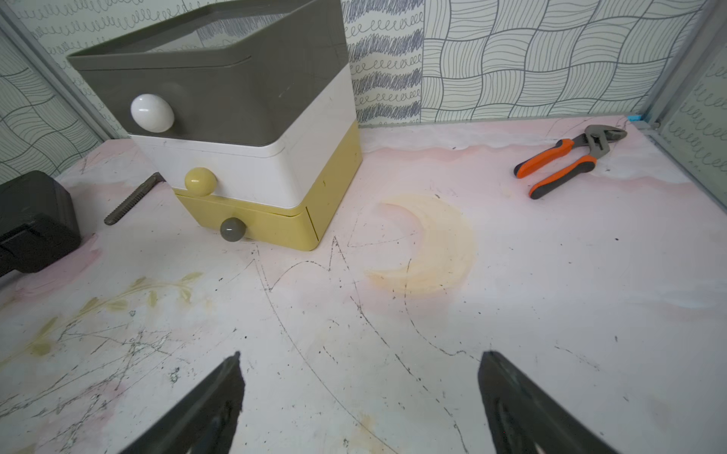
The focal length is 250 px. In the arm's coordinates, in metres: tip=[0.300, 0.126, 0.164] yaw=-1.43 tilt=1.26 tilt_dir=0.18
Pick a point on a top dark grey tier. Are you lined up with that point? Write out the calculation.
Top dark grey tier: pixel (238, 62)
Going straight down, the gripper lands at: (386, 437)
Offset right in the picture ≈ -0.078 m
Offset up in the picture ≈ 0.165 m
Picture right, in the arm's axes = (cos(yaw), sin(yaw)) = (cos(-1.43), sin(-1.43)) = (0.140, -0.990)
Picture up, in the arm's axes = (-sin(yaw), cos(yaw)) = (0.990, 0.140)
Move = offset right × picture right + offset up × picture up = -0.078 × (0.140, -0.990) + 0.165 × (0.990, 0.140) = (0.152, 0.100) m
Goal = tip + move = (0.300, 0.126) + (0.152, 0.100) = (0.452, 0.226) m
Distance to move = √(0.152² + 0.100²) = 0.182 m
Lined up (within 0.02 m)? 0.182 ≥ 0.02, so no
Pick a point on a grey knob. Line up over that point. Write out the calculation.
Grey knob: pixel (233, 227)
Going straight down, the gripper lands at: (386, 437)
Offset right in the picture ≈ -0.168 m
Offset up in the picture ≈ 0.180 m
Picture right, in the arm's axes = (cos(yaw), sin(yaw)) = (cos(-1.43), sin(-1.43)) = (0.140, -0.990)
Picture up, in the arm's axes = (-sin(yaw), cos(yaw)) = (0.990, 0.140)
Move = offset right × picture right + offset up × picture up = -0.168 × (0.140, -0.990) + 0.180 × (0.990, 0.140) = (0.155, 0.192) m
Goal = tip + move = (0.300, 0.126) + (0.155, 0.192) = (0.455, 0.318) m
Distance to move = √(0.155² + 0.192²) = 0.247 m
Lined up before the move (within 0.02 m)? 0.247 ≥ 0.02, so no
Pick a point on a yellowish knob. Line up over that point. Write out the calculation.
Yellowish knob: pixel (200, 180)
Going straight down, the gripper lands at: (386, 437)
Offset right in the picture ≈ -0.169 m
Offset up in the picture ≈ 0.178 m
Picture right, in the arm's axes = (cos(yaw), sin(yaw)) = (cos(-1.43), sin(-1.43)) = (0.140, -0.990)
Picture up, in the arm's axes = (-sin(yaw), cos(yaw)) = (0.990, 0.140)
Move = offset right × picture right + offset up × picture up = -0.169 × (0.140, -0.990) + 0.178 × (0.990, 0.140) = (0.153, 0.192) m
Goal = tip + move = (0.300, 0.126) + (0.153, 0.192) = (0.453, 0.318) m
Distance to move = √(0.153² + 0.192²) = 0.246 m
Lined up before the move (within 0.02 m)? 0.246 ≥ 0.02, so no
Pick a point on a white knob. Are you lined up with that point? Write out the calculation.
White knob: pixel (152, 114)
Going straight down, the gripper lands at: (386, 437)
Offset right in the picture ≈ -0.168 m
Offset up in the picture ≈ 0.173 m
Picture right, in the arm's axes = (cos(yaw), sin(yaw)) = (cos(-1.43), sin(-1.43)) = (0.140, -0.990)
Picture up, in the arm's axes = (-sin(yaw), cos(yaw)) = (0.990, 0.140)
Move = offset right × picture right + offset up × picture up = -0.168 × (0.140, -0.990) + 0.173 × (0.990, 0.140) = (0.148, 0.191) m
Goal = tip + move = (0.300, 0.126) + (0.148, 0.191) = (0.448, 0.317) m
Distance to move = √(0.148² + 0.191²) = 0.242 m
Lined up (within 0.02 m)? 0.242 ≥ 0.02, so no
